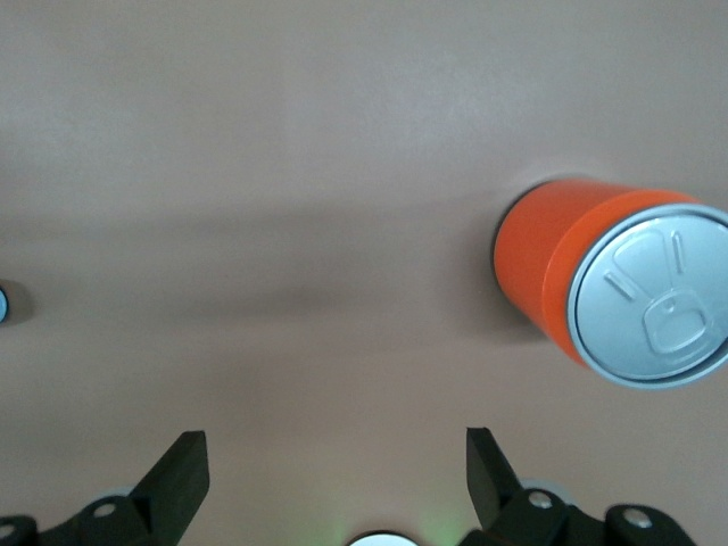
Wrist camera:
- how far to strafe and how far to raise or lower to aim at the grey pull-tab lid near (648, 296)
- right: 9.8 inches / up: 0.7 inches
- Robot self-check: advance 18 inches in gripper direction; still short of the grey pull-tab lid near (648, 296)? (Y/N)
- N
